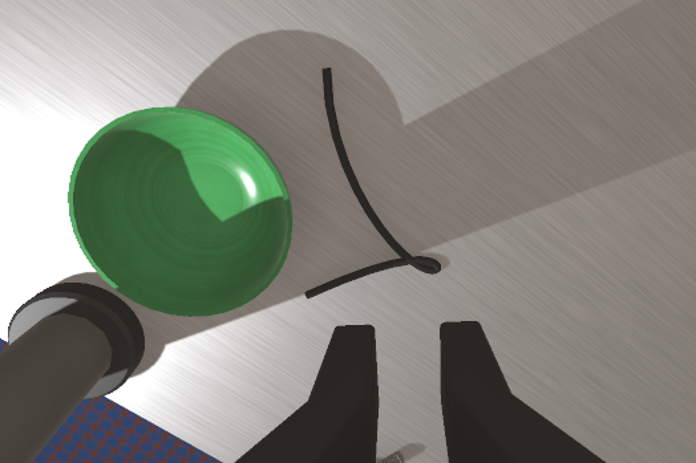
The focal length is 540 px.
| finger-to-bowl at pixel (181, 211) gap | 30 centimeters |
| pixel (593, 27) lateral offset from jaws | Right: 13 centimeters |
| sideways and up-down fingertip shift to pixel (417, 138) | Right: 1 centimeter; up: 2 centimeters |
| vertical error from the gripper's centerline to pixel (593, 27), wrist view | Up: 9 centimeters |
